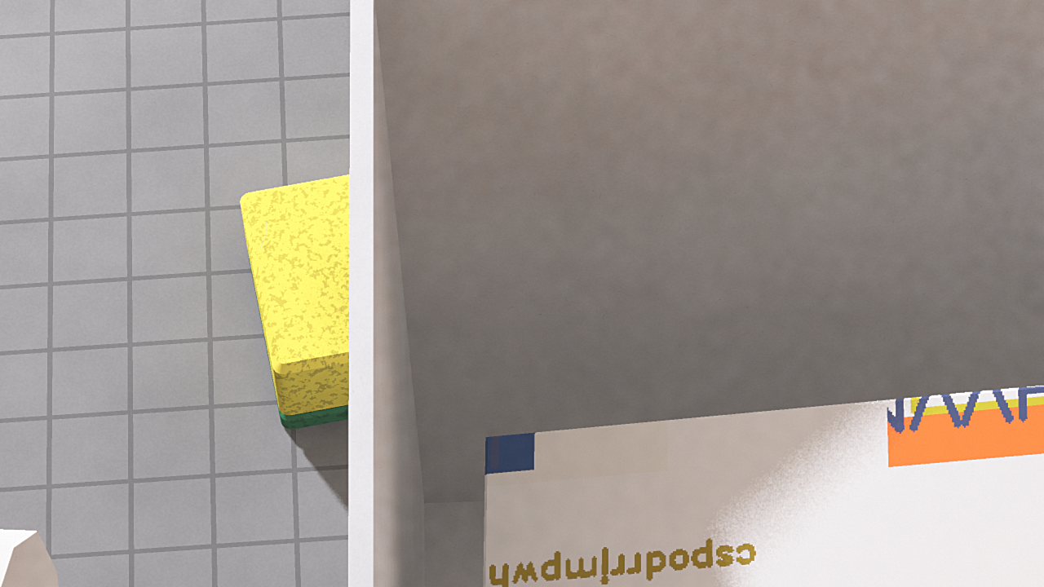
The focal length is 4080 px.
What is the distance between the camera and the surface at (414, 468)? 1.006 metres
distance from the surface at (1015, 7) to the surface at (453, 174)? 0.137 metres
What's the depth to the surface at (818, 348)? 1.001 metres
